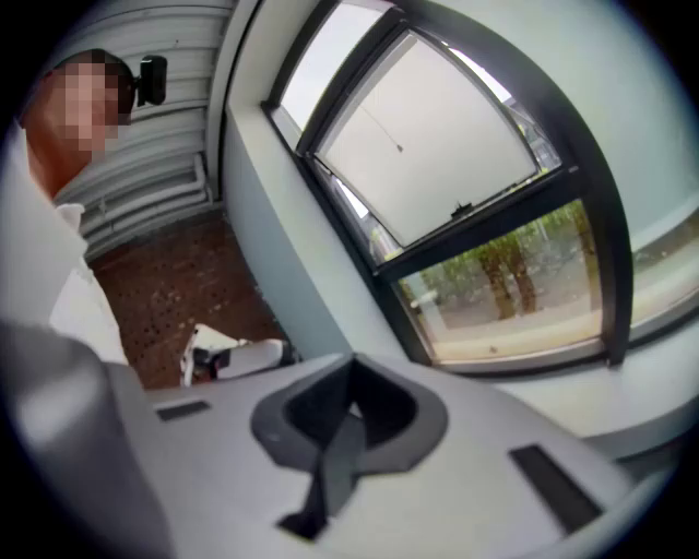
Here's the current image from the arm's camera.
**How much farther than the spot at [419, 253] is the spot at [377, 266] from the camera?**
Along the viewing axis, the spot at [377, 266] lies beyond the spot at [419, 253] by 7.5 inches.

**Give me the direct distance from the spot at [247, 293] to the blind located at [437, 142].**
The real-world distance between the spot at [247, 293] and the blind located at [437, 142] is approximately 74.4 inches.

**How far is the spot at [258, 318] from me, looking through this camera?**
Looking through the camera, the spot at [258, 318] is about 58.9 inches away.

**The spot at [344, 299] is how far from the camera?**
The range from the camera to the spot at [344, 299] is 28.2 inches.

